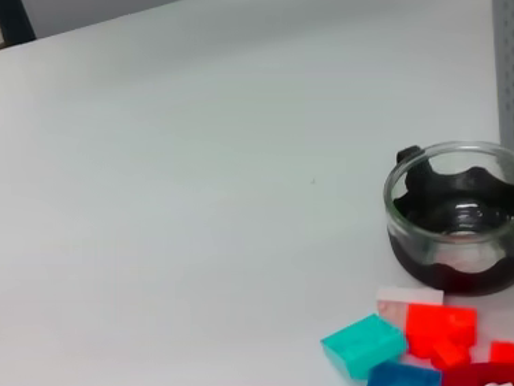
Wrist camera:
breadth of the blue block near (371, 342): 3 centimeters
depth of the blue block near (371, 342): 39 centimeters
lens-to-red block near (505, 352) distance: 38 centimeters
direct distance the red block near (505, 352)–the blue block near (371, 342): 6 centimeters
